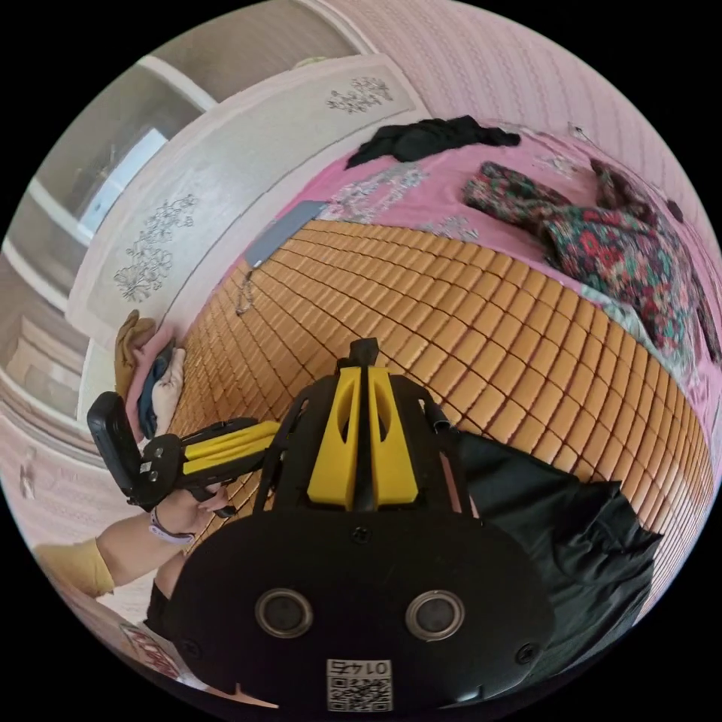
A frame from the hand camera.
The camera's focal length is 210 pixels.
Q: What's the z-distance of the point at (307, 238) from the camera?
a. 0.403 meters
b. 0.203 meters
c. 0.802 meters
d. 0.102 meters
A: a
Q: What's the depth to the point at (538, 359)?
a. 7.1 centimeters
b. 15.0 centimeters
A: b
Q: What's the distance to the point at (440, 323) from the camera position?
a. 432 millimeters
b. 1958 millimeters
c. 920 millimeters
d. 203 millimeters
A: d
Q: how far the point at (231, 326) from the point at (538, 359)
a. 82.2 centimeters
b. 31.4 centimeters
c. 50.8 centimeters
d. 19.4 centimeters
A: c
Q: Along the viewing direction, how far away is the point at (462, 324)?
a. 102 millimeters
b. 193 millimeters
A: b
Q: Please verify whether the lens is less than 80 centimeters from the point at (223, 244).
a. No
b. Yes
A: b
